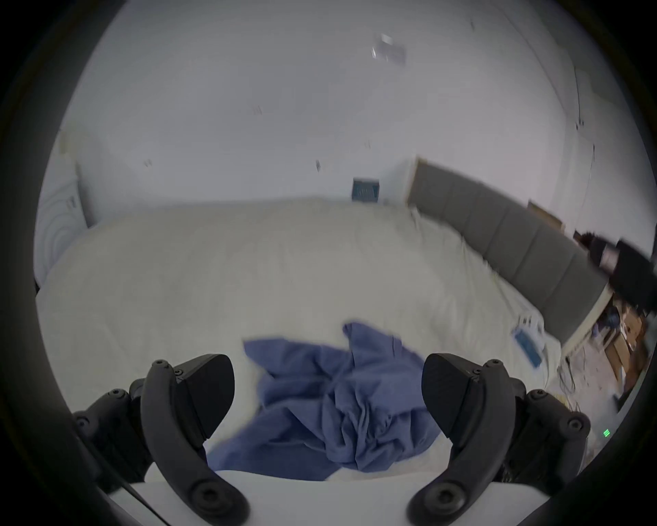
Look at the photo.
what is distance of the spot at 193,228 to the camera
607 mm

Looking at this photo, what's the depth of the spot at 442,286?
509 mm

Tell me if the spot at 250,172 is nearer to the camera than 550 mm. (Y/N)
N

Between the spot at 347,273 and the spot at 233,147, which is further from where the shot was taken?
The spot at 233,147

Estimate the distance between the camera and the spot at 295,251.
562 mm

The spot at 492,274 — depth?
563 mm

